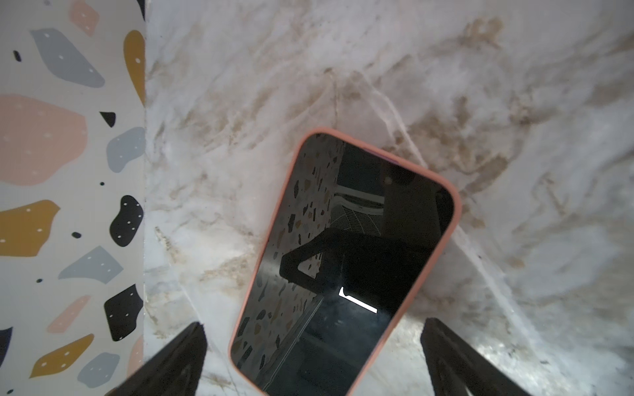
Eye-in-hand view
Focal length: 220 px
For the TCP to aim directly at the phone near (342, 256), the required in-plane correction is two centimetres to the right and two centimetres up.
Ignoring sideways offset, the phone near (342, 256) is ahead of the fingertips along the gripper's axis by two centimetres.
